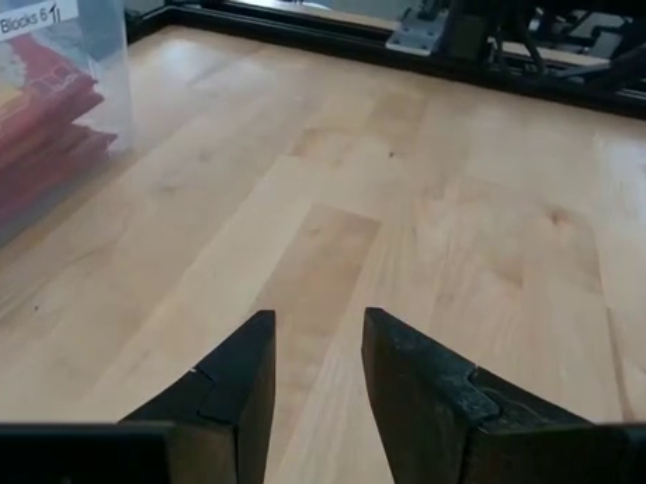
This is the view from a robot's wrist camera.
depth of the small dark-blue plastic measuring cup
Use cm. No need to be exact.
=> not found
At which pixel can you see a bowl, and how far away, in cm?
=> bowl not found
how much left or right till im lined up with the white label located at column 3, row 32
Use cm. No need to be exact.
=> left: 15 cm
